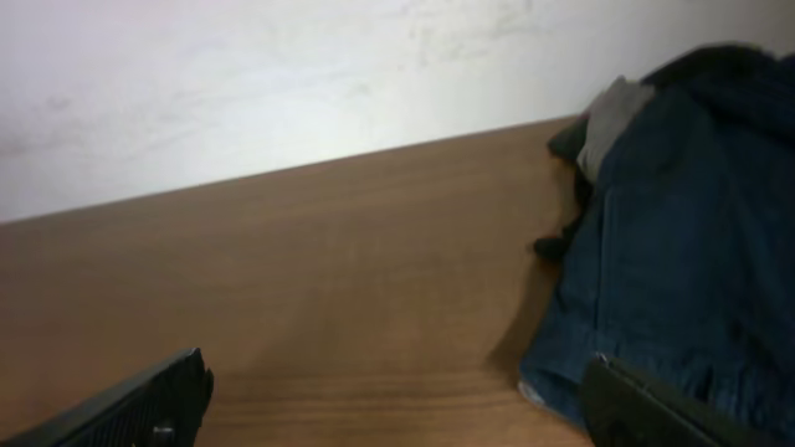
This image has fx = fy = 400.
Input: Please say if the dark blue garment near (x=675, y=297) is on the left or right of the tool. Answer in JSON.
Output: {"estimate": "right"}
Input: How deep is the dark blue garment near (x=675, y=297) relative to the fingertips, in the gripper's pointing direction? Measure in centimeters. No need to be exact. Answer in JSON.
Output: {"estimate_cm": 15}
